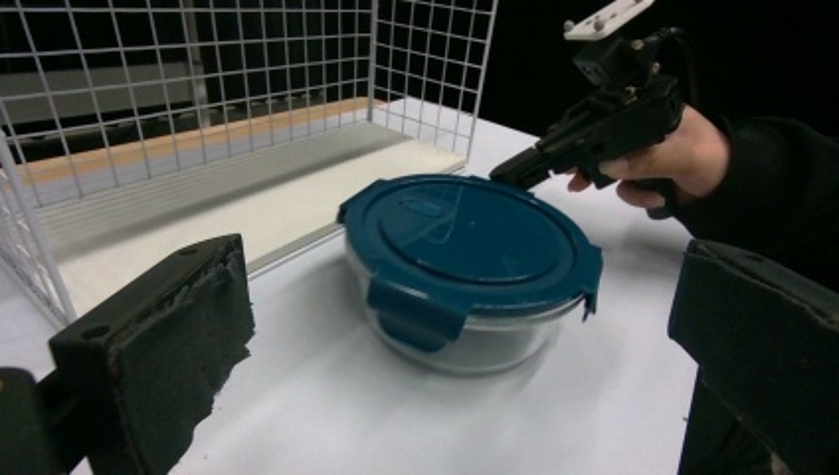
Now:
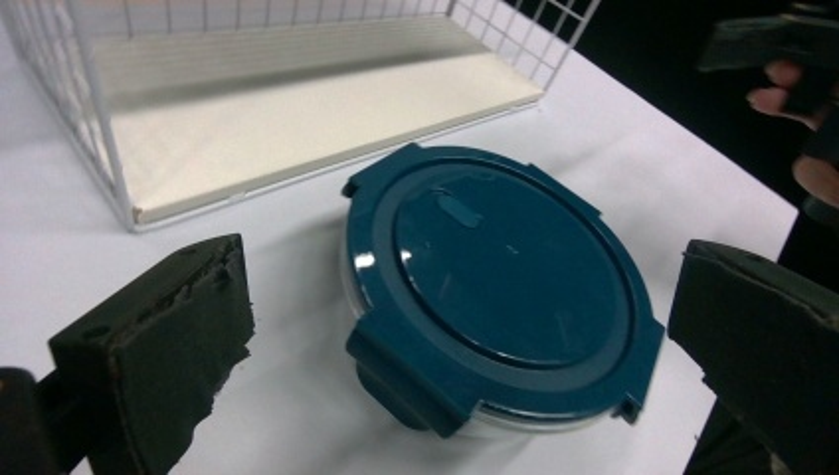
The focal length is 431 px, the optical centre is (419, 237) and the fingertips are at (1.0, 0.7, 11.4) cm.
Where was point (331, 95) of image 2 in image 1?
[271, 203]
